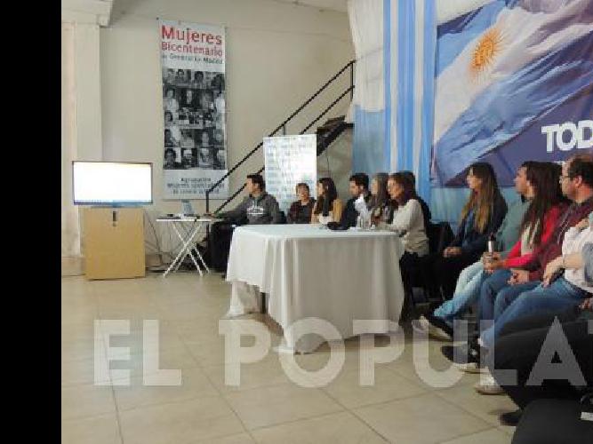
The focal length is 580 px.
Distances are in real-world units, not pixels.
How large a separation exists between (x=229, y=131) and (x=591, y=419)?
673 centimetres

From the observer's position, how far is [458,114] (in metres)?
4.72

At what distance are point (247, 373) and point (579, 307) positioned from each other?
164cm

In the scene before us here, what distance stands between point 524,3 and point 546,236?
1957 mm

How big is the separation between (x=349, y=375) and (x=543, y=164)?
5.22 ft

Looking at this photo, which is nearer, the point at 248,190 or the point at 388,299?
the point at 388,299

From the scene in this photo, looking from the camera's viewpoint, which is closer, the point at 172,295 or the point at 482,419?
the point at 482,419

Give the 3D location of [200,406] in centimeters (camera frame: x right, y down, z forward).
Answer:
(-41, 79, 255)

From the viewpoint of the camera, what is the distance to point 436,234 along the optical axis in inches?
168

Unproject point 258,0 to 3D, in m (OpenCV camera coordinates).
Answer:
(-0.50, -2.93, 7.79)

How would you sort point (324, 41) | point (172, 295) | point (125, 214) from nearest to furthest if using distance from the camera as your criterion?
point (172, 295), point (125, 214), point (324, 41)

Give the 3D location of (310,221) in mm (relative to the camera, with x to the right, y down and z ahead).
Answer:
(147, -5, 5944)

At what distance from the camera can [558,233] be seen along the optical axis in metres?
2.78

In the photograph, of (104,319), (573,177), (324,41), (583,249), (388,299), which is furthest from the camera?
(324,41)

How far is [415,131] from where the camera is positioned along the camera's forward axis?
210 inches

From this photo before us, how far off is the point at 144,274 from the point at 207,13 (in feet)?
11.2

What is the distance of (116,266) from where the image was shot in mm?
6621

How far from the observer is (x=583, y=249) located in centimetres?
220

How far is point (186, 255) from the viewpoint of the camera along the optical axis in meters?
7.26

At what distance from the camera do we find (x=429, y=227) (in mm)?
4256

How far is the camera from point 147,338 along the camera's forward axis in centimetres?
382

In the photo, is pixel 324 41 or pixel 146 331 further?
pixel 324 41

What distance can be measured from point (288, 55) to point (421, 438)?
6.64 m
